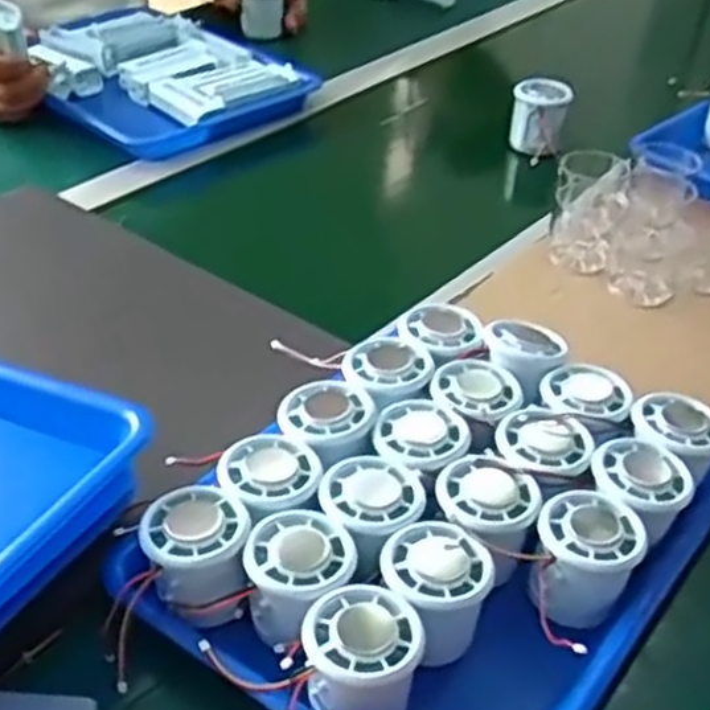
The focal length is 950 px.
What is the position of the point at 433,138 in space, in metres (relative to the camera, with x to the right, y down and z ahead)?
(0.166, -0.457, 2.115)

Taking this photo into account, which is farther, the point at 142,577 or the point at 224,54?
the point at 224,54

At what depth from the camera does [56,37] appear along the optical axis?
114.4 centimetres

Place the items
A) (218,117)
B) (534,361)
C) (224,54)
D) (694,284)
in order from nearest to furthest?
(534,361) < (694,284) < (218,117) < (224,54)

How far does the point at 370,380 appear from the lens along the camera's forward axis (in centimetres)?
59.2

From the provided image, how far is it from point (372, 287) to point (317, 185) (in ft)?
0.846

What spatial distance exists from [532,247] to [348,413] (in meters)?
0.349

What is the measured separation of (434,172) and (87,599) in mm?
1731

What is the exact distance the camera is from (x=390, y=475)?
523 millimetres

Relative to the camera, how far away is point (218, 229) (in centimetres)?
207.5

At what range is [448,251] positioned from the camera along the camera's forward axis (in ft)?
6.928

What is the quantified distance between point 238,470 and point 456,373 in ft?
0.520

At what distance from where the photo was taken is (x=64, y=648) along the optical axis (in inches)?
18.87

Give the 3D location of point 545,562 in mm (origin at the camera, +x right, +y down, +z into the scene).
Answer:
(101, 111, 497)

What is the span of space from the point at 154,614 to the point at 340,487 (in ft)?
0.392

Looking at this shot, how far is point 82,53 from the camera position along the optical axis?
1106 millimetres

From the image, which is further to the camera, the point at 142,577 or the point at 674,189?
the point at 674,189

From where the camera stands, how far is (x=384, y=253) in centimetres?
212.8

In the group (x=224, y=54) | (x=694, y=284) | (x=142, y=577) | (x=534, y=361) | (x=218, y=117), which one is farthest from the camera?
(x=224, y=54)

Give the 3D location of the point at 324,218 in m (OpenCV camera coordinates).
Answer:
(-0.067, -0.283, 2.078)

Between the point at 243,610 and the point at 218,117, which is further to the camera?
the point at 218,117

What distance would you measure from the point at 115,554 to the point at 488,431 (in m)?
0.225

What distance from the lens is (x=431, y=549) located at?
492 mm
